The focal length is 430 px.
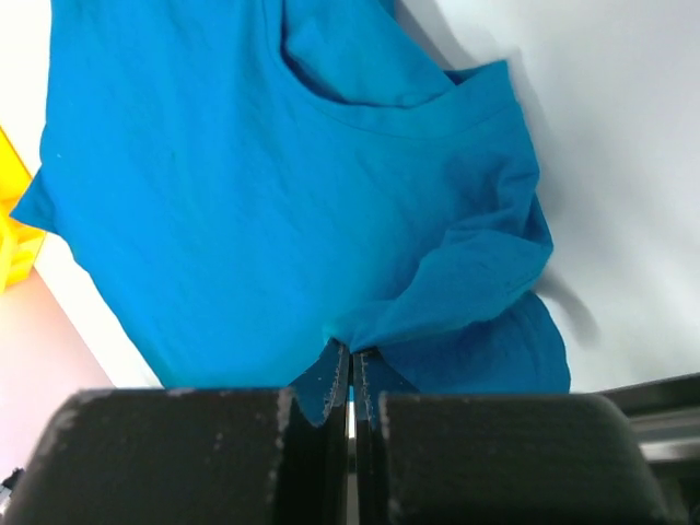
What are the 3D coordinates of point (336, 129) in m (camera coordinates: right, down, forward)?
(-0.010, -0.088, 0.260)

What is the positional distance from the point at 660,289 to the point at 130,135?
0.409m

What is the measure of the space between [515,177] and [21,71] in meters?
0.552

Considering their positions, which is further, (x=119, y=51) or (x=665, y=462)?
(x=119, y=51)

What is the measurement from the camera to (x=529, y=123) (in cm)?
18.7

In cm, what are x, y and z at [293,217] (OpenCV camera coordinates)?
(-4.2, -4.0, 30.6)

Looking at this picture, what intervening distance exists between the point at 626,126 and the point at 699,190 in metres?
0.037

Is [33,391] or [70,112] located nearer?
[70,112]

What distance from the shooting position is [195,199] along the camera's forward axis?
0.363 meters

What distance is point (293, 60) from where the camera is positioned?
0.253 m

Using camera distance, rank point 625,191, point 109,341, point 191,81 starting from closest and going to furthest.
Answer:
point 625,191
point 191,81
point 109,341

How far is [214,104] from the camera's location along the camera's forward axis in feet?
0.997

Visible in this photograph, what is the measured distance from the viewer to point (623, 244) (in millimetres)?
187

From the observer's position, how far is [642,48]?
15.2 centimetres

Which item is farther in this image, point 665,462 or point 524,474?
point 665,462

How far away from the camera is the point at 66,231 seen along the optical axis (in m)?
0.507

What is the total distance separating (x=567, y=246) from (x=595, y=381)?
3.20 inches

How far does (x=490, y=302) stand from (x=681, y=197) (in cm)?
8.6

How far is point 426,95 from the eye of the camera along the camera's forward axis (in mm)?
225

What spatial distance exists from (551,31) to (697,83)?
5.5 centimetres

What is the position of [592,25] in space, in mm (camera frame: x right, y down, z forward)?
(92, -94, 158)

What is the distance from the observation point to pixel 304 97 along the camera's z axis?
0.848 ft

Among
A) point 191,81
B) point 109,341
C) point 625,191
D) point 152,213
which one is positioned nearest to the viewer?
point 625,191
